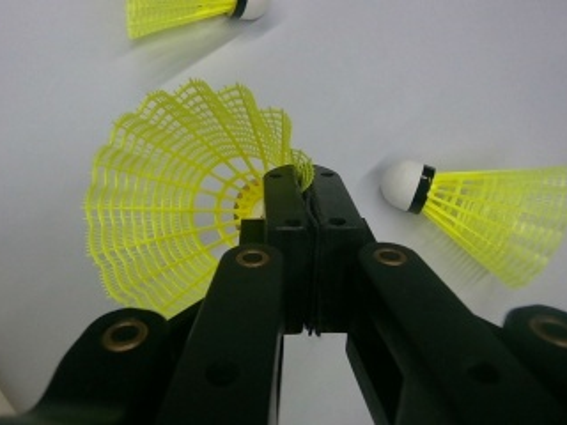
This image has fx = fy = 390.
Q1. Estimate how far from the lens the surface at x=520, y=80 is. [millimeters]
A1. 256 mm

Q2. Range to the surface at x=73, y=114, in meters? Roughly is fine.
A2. 0.21 m

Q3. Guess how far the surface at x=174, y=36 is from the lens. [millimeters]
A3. 225 mm

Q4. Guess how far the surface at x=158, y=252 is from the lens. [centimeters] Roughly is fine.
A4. 16 cm

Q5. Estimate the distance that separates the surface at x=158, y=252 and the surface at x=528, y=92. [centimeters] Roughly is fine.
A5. 25 cm

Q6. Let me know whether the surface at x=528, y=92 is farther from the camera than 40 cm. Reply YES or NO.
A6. NO

